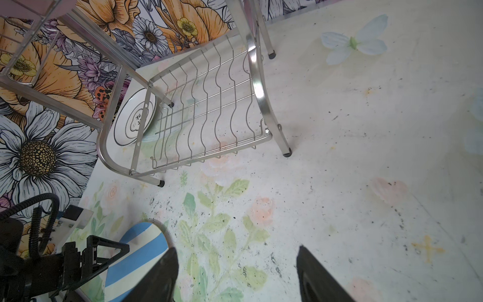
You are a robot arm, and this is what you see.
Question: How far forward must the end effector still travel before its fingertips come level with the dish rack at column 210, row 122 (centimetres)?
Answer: 34.4

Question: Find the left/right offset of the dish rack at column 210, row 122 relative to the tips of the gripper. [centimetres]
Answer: 5.9 to the left

